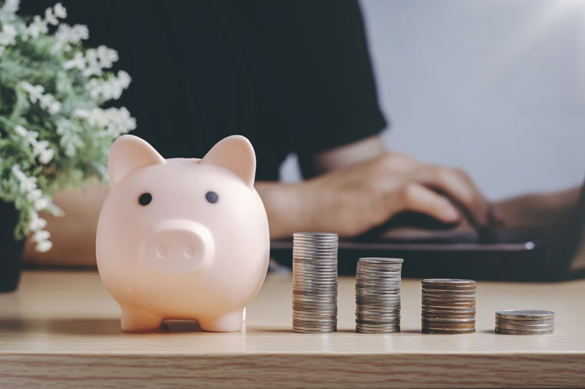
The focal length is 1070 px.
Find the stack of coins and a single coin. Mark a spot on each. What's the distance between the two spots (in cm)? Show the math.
Stack of coins: pixel (314, 282), depth ≈ 48.3 cm
Single coin: pixel (525, 314), depth ≈ 49.4 cm
Offset across the image ≈ 9.8 cm
Depth offset = 49.4 − 48.3 = 1.1 cm
Total distance = √(offset across the image² + depth offset²) = √(9.8² + 1.1²) = 9.9 cm
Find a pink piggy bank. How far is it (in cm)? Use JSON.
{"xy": [182, 235], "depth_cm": 45.9}
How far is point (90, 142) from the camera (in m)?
0.637
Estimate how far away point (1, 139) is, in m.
0.590
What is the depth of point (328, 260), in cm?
48.4
